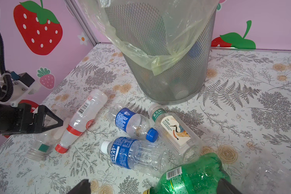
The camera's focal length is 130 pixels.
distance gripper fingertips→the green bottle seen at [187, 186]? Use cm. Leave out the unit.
14.7
